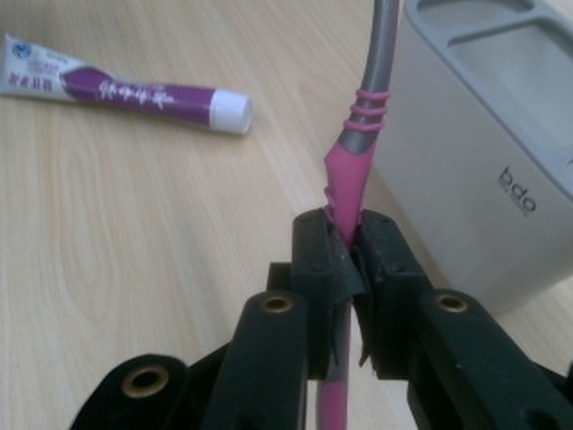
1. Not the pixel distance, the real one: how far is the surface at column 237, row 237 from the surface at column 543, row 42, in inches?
Straight line: 7.9 inches.
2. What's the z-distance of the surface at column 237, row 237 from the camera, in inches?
Approximately 9.7 inches.
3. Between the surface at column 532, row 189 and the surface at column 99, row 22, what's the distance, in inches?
They're about 14.4 inches apart.
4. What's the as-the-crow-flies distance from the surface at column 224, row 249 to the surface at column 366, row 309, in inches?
~6.7 inches
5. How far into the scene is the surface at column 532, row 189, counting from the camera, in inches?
5.8 inches, roughly.
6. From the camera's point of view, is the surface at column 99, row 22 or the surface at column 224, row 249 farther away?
The more distant is the surface at column 99, row 22.
